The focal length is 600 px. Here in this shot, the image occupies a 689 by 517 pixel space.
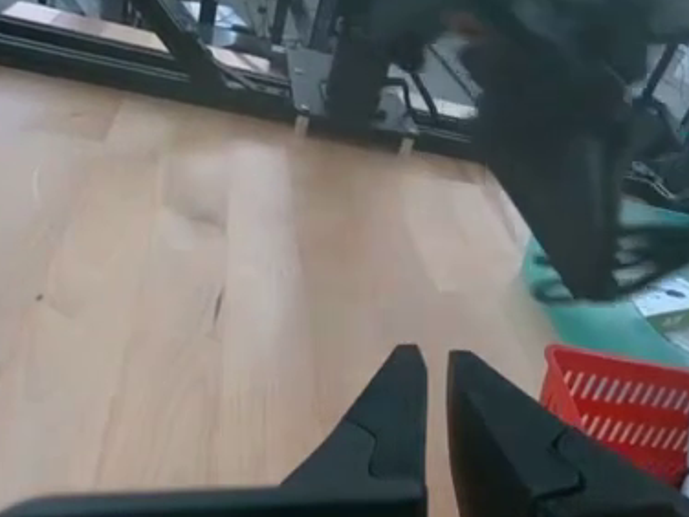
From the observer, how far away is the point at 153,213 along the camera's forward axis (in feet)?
1.325

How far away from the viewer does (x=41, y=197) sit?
0.389m

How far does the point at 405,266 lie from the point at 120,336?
201 mm

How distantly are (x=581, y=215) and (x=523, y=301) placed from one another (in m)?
0.214

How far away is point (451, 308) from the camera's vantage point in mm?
397

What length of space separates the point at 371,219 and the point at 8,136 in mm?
264

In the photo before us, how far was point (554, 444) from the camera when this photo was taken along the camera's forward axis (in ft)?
0.218

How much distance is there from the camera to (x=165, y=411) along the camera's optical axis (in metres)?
0.272

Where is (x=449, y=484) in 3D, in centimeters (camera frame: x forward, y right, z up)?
(27.3, 5.0, -10.7)

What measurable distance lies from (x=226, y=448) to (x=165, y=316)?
91 mm

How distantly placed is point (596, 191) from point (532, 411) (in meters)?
0.167

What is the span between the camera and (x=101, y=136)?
0.474 m

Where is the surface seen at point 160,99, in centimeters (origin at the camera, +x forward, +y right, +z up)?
(55.8, -16.4, 14.2)

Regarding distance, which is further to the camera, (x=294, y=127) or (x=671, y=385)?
(x=294, y=127)

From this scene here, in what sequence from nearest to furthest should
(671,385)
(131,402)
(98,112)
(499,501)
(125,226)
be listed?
(499,501) → (131,402) → (671,385) → (125,226) → (98,112)

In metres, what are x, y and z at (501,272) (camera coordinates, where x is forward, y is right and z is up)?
(0.454, 0.123, -0.011)

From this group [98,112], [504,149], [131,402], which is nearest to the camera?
[504,149]

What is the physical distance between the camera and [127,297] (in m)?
0.330

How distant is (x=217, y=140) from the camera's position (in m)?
0.520

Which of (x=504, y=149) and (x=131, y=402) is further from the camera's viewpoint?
(x=131, y=402)

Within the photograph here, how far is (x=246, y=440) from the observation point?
26.8 centimetres

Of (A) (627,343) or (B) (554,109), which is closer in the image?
(B) (554,109)

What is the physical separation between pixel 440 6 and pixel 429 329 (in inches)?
8.73
